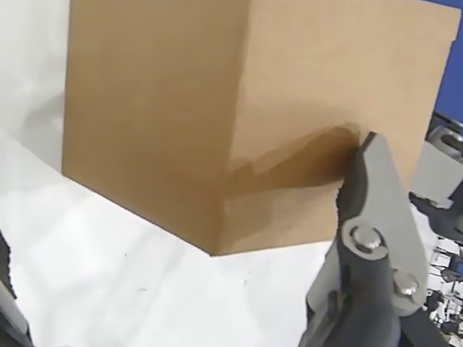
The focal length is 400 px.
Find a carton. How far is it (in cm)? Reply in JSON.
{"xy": [242, 113], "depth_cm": 10.3}
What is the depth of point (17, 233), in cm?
15.6
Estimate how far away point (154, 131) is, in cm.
12.2
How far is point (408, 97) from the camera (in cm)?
13.4
